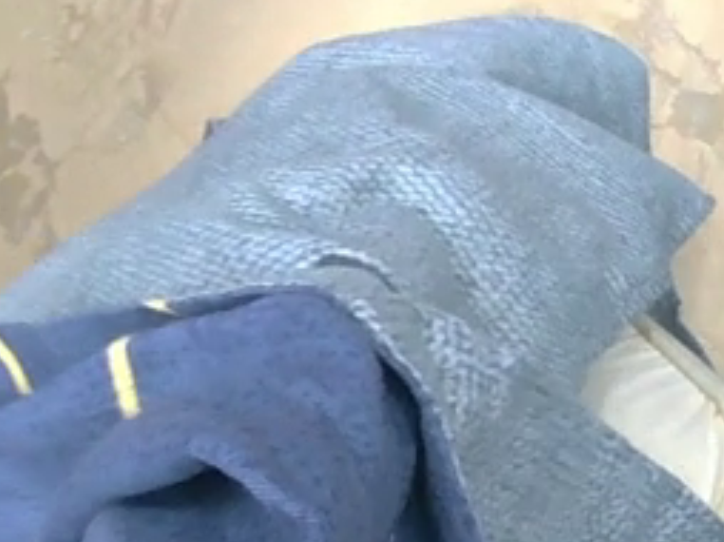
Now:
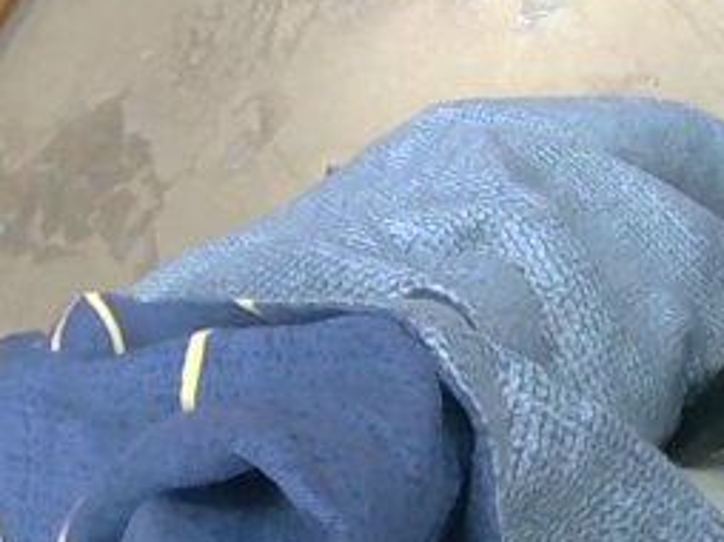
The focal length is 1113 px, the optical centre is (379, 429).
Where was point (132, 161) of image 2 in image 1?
[20, 142]
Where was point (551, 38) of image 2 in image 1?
out of view
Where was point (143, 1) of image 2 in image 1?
out of view
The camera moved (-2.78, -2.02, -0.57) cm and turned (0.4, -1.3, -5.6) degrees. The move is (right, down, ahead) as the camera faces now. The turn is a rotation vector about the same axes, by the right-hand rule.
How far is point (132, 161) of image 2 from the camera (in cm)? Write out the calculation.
Same point in image 1: (20, 142)
Lens distortion: small
Corrected for the turn = (20, 142) rotated by (-0.4, 1.3, 5.6) degrees = (77, 120)
Shift in x = 77 - 132 = -55 px
Pixels from centre = 77 - 379 = -302 px
Depth = (focal length · move right - pixels from centre · move ahead) / shift = (1113 · (-2.78) - (-302) · (-0.57)) / (-55) = (-3094.14 - 172.14) / (-55) = -3266.28 / (-55) = 59.4 cm
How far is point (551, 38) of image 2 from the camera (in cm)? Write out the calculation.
Same point in image 1: out of view, so can't triangulate
Depth by eye ≈ 57.0 cm
